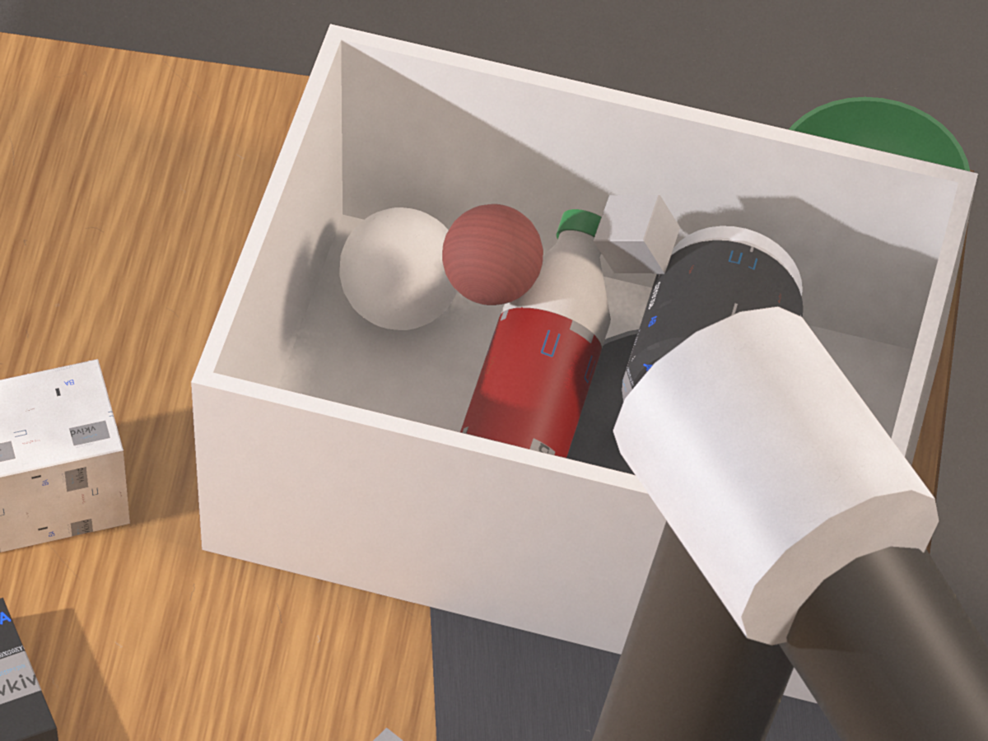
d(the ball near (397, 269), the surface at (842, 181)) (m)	0.26
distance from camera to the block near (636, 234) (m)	2.23
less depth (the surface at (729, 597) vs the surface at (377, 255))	surface at (729, 597)
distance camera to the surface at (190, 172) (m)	2.44
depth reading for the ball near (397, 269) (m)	2.32
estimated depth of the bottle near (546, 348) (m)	2.23
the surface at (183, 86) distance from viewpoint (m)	2.48
